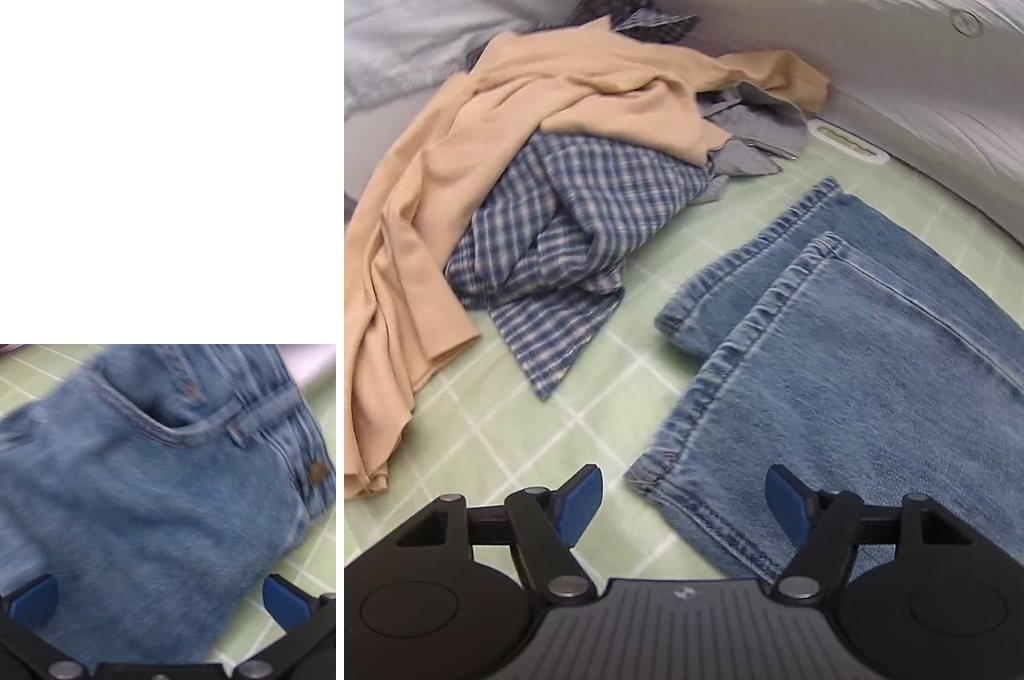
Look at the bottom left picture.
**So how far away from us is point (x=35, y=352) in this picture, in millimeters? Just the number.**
362

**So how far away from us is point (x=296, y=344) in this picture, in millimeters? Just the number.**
257

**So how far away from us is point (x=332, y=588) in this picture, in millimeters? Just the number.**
190

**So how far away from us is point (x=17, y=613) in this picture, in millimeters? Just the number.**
90

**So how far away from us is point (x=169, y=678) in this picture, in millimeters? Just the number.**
56

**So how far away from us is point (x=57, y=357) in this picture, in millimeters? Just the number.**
349

